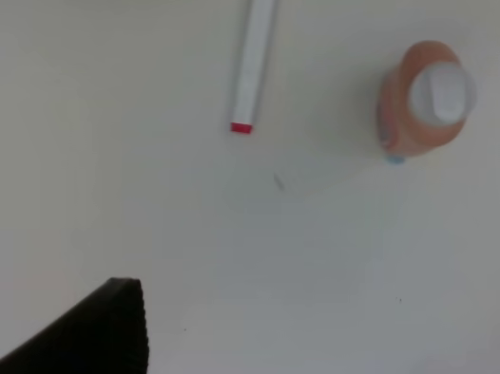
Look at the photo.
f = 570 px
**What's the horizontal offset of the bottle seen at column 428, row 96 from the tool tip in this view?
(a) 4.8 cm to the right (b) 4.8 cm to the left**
(a)

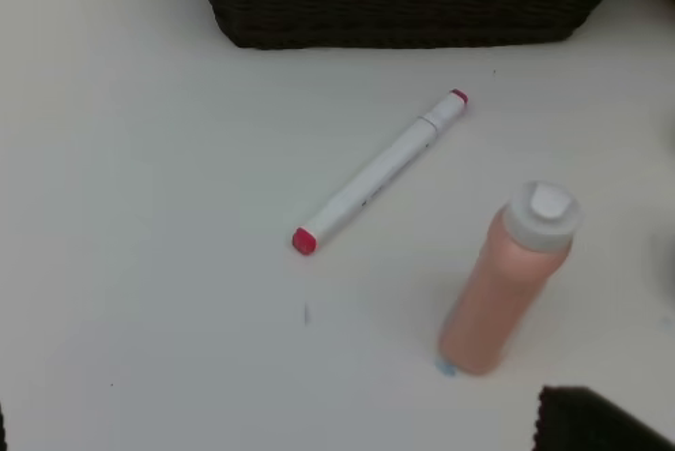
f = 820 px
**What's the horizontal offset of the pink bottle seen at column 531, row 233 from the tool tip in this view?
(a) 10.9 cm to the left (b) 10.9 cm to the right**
(b)

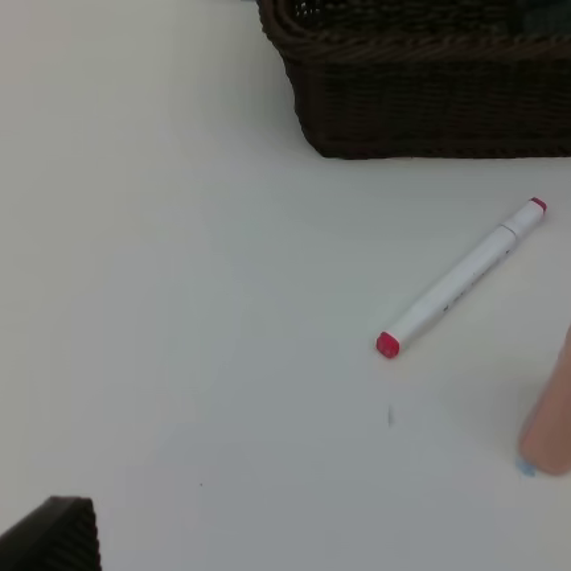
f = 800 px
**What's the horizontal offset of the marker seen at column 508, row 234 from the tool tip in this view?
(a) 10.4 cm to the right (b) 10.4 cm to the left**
(a)

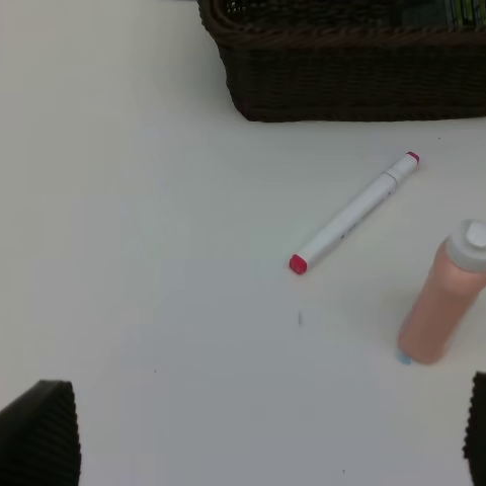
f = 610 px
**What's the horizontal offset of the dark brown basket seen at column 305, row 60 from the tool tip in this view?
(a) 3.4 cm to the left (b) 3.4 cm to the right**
(b)

